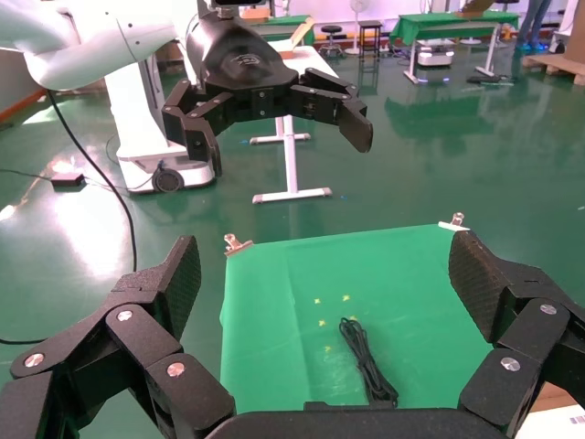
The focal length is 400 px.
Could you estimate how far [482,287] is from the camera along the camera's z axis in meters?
0.124

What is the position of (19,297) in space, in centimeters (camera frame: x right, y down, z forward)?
(-62.8, 18.0, 91.9)

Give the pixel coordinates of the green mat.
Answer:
[292,312]

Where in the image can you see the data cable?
[368,361]

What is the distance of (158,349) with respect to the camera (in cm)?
8.9

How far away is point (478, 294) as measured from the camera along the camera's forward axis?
0.127 m

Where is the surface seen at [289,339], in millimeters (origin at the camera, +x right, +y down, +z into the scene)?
(-5, 215, 710)

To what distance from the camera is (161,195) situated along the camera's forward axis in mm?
1339

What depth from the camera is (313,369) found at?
25.85 inches

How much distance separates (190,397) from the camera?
0.075 meters

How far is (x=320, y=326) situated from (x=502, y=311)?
64.3cm

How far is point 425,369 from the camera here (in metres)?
0.651

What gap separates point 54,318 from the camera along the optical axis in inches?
33.78
